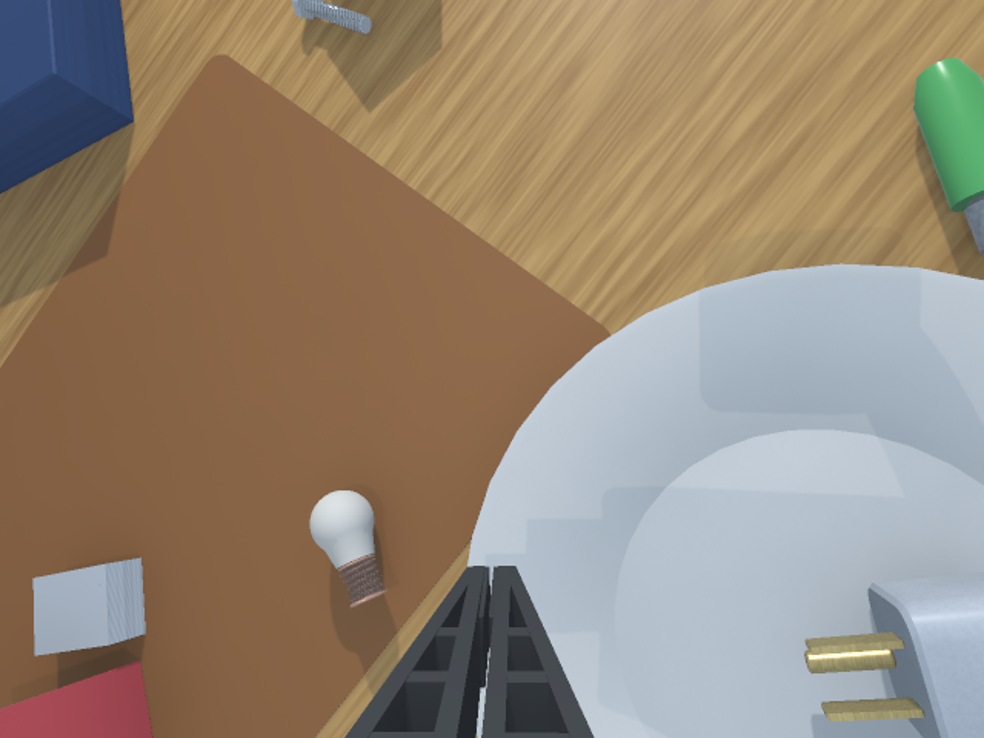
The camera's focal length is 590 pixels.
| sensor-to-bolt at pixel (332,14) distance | 21.9 cm |
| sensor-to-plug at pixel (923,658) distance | 11.1 cm |
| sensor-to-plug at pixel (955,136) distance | 14.2 cm |
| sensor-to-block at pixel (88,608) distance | 20.5 cm |
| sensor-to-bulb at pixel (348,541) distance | 17.4 cm |
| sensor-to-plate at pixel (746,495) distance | 15.3 cm |
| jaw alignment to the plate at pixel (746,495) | right: 6.4 cm, up: 1.2 cm |
